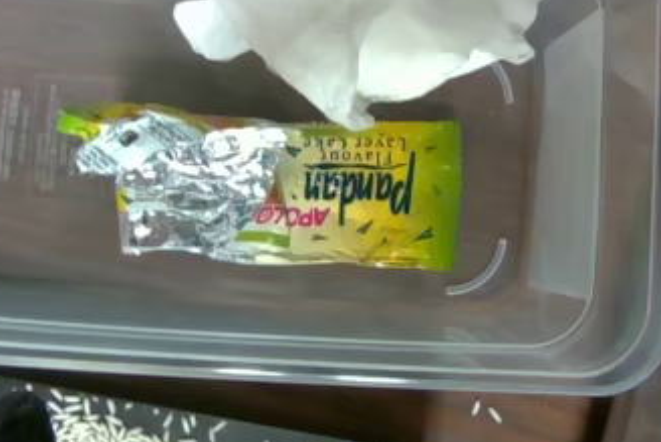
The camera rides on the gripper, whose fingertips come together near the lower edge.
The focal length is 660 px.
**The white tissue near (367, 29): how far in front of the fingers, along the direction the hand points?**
137 millimetres.

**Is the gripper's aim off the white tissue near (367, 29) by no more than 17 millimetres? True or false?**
False.

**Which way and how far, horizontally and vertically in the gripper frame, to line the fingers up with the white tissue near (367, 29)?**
2 millimetres right / 27 millimetres up.

